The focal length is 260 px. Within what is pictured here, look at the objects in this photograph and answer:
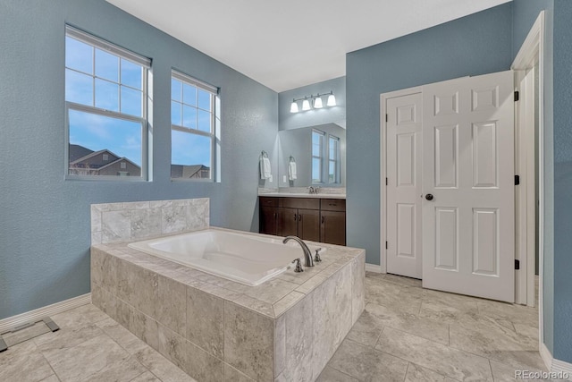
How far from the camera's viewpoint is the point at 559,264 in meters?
1.36

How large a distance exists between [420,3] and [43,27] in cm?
308

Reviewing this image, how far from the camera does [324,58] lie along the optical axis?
3.27m

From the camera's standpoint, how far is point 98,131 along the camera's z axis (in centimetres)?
237

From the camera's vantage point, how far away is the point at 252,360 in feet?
3.63

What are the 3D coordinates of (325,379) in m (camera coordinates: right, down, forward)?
(0.21, 0.98, 1.34)

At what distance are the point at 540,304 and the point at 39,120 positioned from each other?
3.60 m

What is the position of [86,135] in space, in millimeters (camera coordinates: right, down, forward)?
(-1771, -491, 2283)

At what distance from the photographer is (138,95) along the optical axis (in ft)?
8.63

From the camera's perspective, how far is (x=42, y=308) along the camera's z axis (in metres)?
1.96

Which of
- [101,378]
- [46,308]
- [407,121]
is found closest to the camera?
[101,378]

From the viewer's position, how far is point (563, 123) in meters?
1.36

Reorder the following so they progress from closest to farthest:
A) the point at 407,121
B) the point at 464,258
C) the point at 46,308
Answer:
the point at 46,308 → the point at 464,258 → the point at 407,121

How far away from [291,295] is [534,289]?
92.5 inches

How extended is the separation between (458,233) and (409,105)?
4.56ft

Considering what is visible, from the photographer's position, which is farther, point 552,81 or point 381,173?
point 381,173

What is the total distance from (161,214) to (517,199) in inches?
131

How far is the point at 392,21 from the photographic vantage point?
2.55 metres

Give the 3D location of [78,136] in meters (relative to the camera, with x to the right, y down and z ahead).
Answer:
(-1.80, -0.47, 2.23)

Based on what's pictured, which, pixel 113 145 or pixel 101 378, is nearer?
pixel 101 378

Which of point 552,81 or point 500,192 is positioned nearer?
point 552,81

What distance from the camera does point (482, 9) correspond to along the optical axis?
239cm

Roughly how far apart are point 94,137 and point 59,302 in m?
1.41
